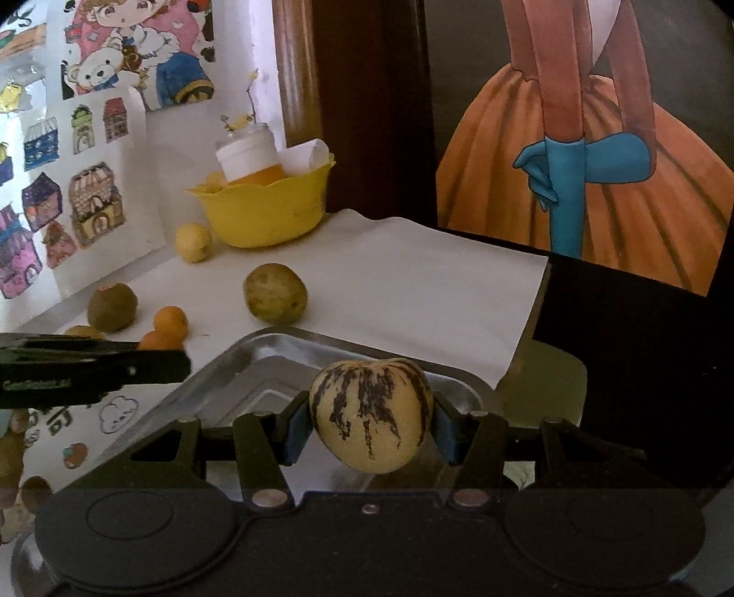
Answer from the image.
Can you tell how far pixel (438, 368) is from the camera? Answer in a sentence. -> The estimated depth of pixel (438, 368) from the camera is 21.4 cm.
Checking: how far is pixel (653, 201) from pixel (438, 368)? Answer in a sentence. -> The actual distance between pixel (653, 201) and pixel (438, 368) is close to 53.2 cm.
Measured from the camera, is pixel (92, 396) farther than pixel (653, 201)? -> no
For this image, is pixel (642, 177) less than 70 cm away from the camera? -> yes
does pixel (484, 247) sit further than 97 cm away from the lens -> no
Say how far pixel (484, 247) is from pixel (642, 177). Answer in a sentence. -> From pixel (484, 247) to pixel (642, 177) it is 34.8 cm.
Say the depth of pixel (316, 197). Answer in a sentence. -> Pixel (316, 197) is at a depth of 42.8 cm.
